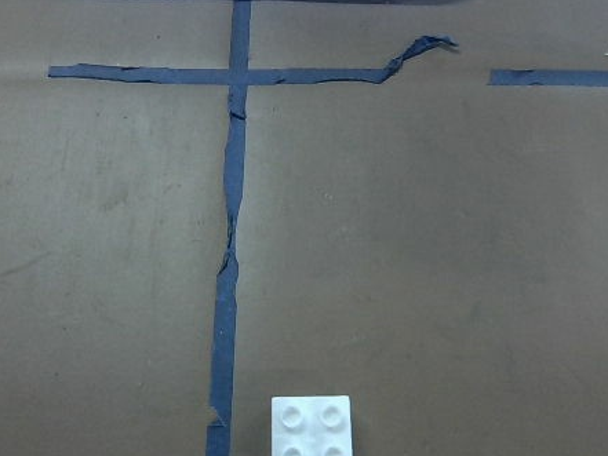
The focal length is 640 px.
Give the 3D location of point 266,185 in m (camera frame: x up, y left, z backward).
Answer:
(0.021, 0.018, -0.316)

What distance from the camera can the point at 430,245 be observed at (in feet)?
0.99

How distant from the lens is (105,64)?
34.7 cm

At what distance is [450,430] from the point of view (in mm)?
267

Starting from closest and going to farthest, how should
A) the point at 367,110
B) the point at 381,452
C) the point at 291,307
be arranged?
the point at 381,452 → the point at 291,307 → the point at 367,110

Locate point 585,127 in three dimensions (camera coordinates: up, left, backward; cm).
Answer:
(5.2, -14.5, -32.8)

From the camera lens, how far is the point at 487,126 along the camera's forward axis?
0.33 m

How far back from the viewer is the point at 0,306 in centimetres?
29.2

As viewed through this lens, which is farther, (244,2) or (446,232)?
(244,2)

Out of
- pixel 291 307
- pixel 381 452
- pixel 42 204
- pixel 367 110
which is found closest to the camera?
pixel 381 452

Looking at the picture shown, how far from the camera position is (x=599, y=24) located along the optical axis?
0.36 metres

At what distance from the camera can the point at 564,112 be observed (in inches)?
13.07

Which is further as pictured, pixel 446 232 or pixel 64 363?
pixel 446 232

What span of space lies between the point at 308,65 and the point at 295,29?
25 mm

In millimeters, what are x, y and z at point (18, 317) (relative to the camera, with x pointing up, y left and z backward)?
(-41, 130, -290)

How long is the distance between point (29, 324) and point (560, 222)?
0.25 m

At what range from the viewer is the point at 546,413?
0.27 meters

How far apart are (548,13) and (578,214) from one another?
0.411 ft

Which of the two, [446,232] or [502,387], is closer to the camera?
[502,387]

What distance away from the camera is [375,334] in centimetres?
28.5

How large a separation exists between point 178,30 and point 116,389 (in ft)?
0.64

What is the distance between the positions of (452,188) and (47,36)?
9.23 inches
